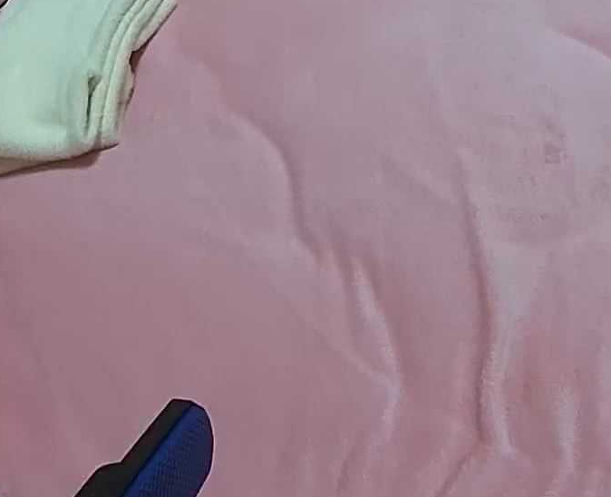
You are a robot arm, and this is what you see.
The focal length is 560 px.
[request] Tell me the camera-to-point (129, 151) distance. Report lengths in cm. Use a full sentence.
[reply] From the viewpoint of this photo, point (129, 151) is 61.6 cm away.
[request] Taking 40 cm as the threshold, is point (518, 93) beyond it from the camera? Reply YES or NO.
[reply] YES.
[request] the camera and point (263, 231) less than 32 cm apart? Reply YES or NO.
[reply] NO.
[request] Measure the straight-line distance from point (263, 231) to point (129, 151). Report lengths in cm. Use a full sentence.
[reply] Going straight from point (263, 231) to point (129, 151) covers 21.0 cm.
